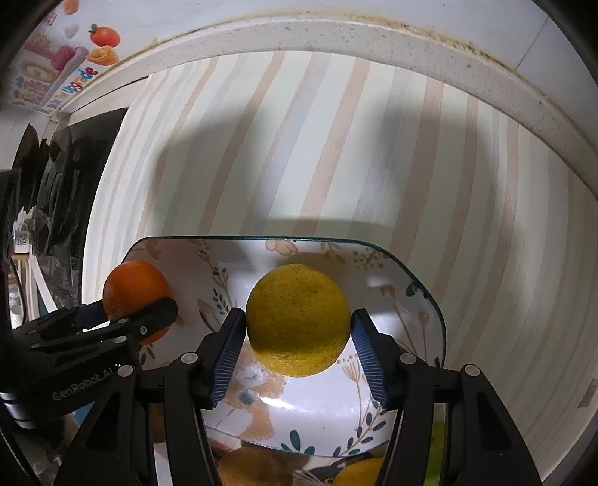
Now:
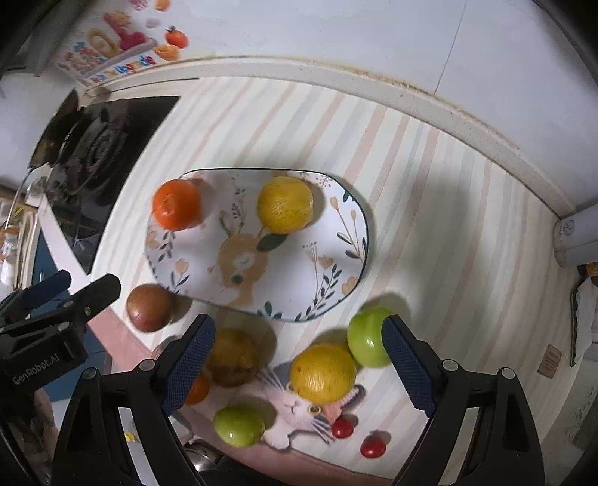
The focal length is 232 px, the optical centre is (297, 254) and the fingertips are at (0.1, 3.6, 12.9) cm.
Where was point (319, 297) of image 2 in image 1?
[365, 426]
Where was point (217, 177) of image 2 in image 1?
[179, 249]
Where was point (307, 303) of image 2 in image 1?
[348, 432]
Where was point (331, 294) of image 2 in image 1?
[381, 425]
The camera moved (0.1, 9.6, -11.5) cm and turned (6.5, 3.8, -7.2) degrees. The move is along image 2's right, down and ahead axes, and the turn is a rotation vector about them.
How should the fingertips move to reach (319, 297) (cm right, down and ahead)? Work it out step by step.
Match in image 1: (365, 426)
Lens distortion: too large to triangulate
Estimated depth ≈ 22.7 cm
Right of the camera = (x - centre x) × depth / focal length = (319 - 297) × 22.7 / 232 = 2.2 cm
Down from the camera = (y - centre y) × depth / focal length = (297 - 254) × 22.7 / 232 = 4.2 cm
From the fingertips = (right, down, depth) - fingertips = (2.2, 4.2, 22.7) - (0.1, 3.6, 12.9) = (2.1, 0.6, 9.8) cm
Between the fingers? no
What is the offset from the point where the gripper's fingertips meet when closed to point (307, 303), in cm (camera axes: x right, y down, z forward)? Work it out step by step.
Match in image 1: (348, 432)
Lens distortion: too large to triangulate
Estimated depth ≈ 22.8 cm
Right of the camera = (x - centre x) × depth / focal length = (307 - 297) × 22.8 / 232 = 1.0 cm
Down from the camera = (y - centre y) × depth / focal length = (303 - 254) × 22.8 / 232 = 4.8 cm
From the fingertips = (right, down, depth) - fingertips = (1.0, 4.8, 22.8) - (0.1, 3.6, 12.9) = (0.9, 1.2, 9.9) cm
Between the fingers? no
